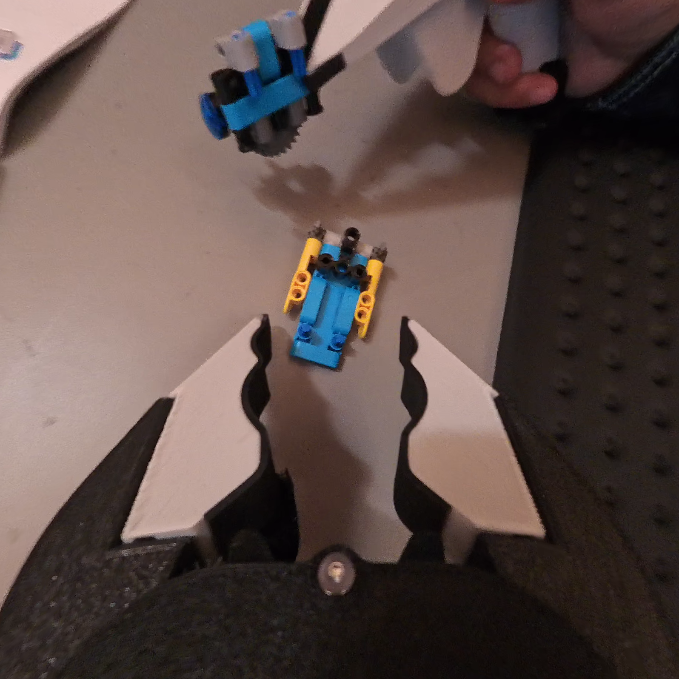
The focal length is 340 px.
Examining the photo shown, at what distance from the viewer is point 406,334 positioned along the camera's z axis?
0.13 m

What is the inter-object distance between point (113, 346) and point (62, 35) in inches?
6.32

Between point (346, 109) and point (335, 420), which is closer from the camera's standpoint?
point (335, 420)

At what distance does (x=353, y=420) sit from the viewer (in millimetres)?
159

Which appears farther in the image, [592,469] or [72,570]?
[592,469]

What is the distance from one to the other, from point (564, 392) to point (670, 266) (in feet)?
0.35

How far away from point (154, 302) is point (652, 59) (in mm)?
274

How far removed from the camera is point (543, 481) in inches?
2.70

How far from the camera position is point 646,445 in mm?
156

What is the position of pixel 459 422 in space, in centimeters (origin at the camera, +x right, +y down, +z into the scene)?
(2.9, 2.0, 8.3)

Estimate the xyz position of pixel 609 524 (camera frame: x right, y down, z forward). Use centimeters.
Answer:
(5.0, 3.4, 6.2)

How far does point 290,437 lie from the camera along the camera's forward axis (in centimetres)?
15.1

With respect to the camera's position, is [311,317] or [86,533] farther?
[311,317]

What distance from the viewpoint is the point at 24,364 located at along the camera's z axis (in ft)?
0.45

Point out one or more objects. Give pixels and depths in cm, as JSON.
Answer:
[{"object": "blue-and-yellow brick assembly", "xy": [332, 303], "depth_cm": 16.8}, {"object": "blue-and-black gear assembly", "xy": [259, 84], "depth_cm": 11.6}, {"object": "grey table", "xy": [109, 253], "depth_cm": 15.8}]

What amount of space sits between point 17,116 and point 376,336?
7.91 inches

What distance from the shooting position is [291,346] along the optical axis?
16.3 cm

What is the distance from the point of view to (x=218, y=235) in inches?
6.77
